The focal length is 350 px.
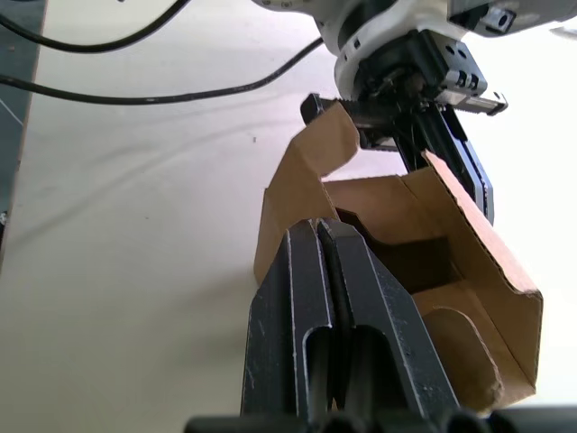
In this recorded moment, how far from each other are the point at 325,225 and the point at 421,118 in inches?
4.02

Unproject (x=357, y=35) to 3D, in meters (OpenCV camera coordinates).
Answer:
(0.033, -0.086, 0.167)

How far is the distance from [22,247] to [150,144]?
0.093 metres

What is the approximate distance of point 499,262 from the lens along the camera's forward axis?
0.106 m

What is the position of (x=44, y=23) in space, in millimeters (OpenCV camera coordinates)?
(-201, -158, 288)

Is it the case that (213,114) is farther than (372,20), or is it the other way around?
(213,114)

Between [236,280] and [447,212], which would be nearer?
[447,212]

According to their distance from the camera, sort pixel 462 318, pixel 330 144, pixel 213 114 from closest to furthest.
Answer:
pixel 462 318, pixel 330 144, pixel 213 114

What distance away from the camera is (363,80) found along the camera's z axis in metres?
0.170

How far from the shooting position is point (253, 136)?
247 mm

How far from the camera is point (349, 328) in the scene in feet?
0.199

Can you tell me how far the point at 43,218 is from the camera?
0.192m

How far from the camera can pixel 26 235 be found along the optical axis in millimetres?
185

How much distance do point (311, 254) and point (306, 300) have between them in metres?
0.013

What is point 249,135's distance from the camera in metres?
0.247

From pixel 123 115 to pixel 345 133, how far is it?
19.2 centimetres

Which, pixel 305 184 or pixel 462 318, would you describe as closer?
pixel 462 318

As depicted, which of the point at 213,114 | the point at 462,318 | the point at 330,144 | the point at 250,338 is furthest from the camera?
the point at 213,114

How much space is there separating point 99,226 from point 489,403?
0.626 feet

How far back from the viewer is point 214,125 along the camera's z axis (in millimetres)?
249

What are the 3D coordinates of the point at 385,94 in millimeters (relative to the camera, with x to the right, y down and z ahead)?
(47, -59, 171)

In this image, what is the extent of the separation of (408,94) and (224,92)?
154 millimetres

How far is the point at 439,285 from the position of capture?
0.130 meters
